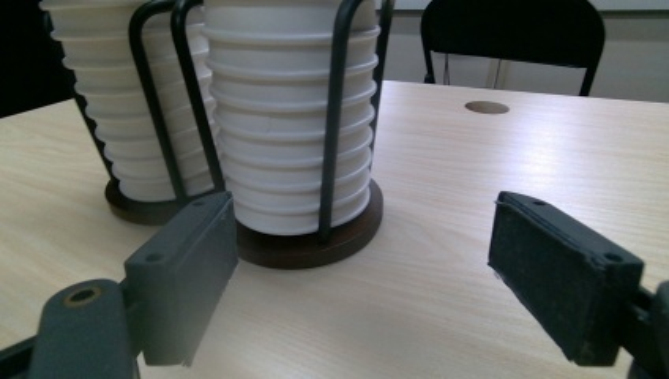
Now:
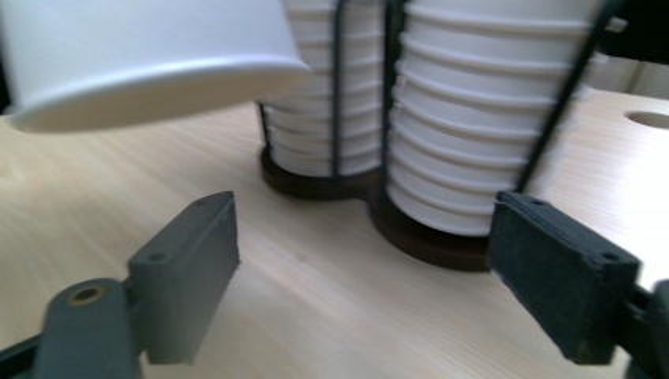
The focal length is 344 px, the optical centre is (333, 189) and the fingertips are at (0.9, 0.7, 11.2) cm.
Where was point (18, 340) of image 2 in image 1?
out of view
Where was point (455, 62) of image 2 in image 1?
[240, 77]
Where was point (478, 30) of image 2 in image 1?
[255, 47]
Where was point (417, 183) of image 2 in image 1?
[245, 194]
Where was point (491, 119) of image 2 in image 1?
[287, 125]
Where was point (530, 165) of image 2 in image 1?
[331, 161]
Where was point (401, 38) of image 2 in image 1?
[198, 60]
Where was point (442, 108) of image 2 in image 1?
[243, 120]
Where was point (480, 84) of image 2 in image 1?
[268, 95]
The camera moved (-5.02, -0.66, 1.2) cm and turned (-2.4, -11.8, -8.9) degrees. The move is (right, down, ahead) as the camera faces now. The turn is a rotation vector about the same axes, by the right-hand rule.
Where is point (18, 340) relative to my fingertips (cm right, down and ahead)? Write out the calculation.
Match in image 1: out of view, so can't triangulate
Depth by eye: about 13.8 cm
Right of the camera = (x - centre x) * depth / focal length = (18 - 333) * 13.8 / 344 = -12.6 cm
Down from the camera = (y - centre y) * depth / focal length = (340 - 189) * 13.8 / 344 = 6.1 cm
Offset = (right, down, depth) - fingertips = (-12.6, 6.1, 13.8) - (0.9, 0.7, 11.2) = (-13.5, 5.4, 2.6) cm
If I closed now, would that point be between the fingertips? no
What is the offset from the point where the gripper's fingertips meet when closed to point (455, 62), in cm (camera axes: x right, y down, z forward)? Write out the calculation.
Match in image 1: (240, 77)
Lens distortion: small
With the camera's turn undone = (240, 77) rotated by (2.4, 11.8, 8.9) degrees = (331, 57)
Disparity in x = 331 - 455 = -124 px
Pixels from centre = 331 - 333 = -2 px
Depth = (focal length * move right - pixels from centre * move ahead) / disparity = (344 * (-5.02) - (-2) * 1.2) / (-124) = (-1726.88 - (-2.4)) / (-124) = -1724.48 / (-124) = 13.9 cm
Right of the camera = (x - centre x) * depth / focal length = (455 - 333) * 13.9 / 344 = 4.9 cm
Down from the camera = (y - centre y) * depth / focal length = (62 - 189) * 13.9 / 344 = -5.1 cm
Offset = (right, down, depth) - fingertips = (4.9, -5.1, 13.9) - (0.9, 0.7, 11.2) = (4.0, -5.8, 2.7) cm
If I closed now, would that point be between the fingertips? no
